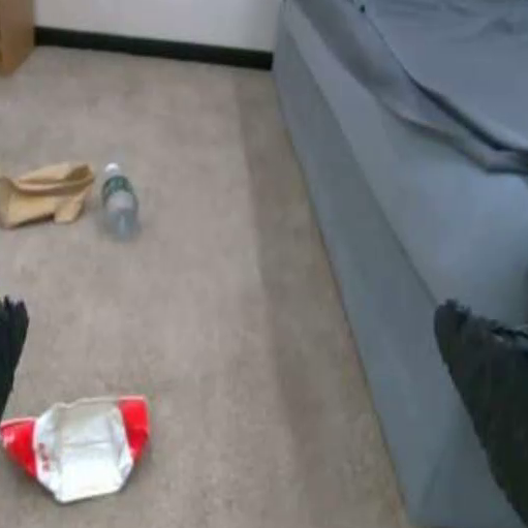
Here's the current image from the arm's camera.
Input: Give me a length estimate for the red-and-white wrapper. (Unit: cm) Leave out the unit.
Output: 13.8
Input: How far into the scene is the red-and-white wrapper, counting from the camera? (Unit: cm) Leave out the unit.
Output: 52.6
